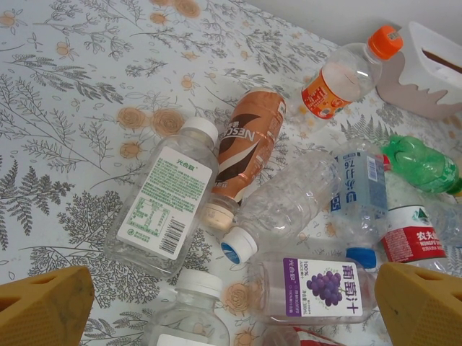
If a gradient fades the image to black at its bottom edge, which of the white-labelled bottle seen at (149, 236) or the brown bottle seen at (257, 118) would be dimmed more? the white-labelled bottle
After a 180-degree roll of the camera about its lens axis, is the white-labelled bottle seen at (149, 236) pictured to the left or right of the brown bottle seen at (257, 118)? right
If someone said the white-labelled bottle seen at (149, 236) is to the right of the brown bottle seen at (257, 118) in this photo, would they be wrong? yes
